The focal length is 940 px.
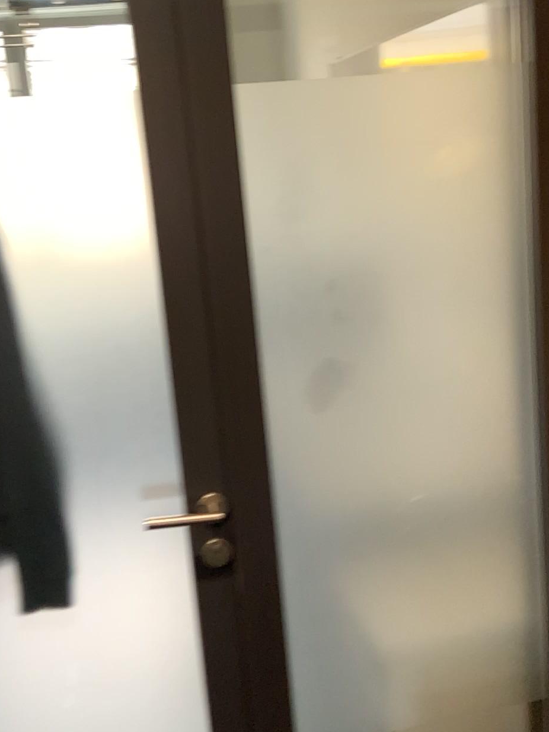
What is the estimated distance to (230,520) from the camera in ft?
5.44

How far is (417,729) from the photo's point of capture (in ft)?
6.58

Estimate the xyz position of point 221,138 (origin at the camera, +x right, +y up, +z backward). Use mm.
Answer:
(-87, 374, -1540)

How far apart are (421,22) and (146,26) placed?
2061 millimetres

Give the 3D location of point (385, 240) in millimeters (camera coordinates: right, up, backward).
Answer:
(196, 221, -1652)

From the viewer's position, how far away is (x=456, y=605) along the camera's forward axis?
186 centimetres

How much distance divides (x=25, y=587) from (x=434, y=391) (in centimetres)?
81

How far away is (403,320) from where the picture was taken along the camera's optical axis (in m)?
1.69

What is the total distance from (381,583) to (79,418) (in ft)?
2.12

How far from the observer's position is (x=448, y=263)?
169 centimetres

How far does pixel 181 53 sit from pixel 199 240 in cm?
30

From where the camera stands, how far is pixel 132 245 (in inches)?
62.1

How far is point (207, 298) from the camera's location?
1576 millimetres

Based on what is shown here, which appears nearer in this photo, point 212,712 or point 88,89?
point 88,89

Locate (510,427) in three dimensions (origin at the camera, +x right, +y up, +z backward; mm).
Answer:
(447, -116, -1781)

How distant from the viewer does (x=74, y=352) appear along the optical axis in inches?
62.7

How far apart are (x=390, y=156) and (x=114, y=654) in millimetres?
1011

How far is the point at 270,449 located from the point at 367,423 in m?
0.19

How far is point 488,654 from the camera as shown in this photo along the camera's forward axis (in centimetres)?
197
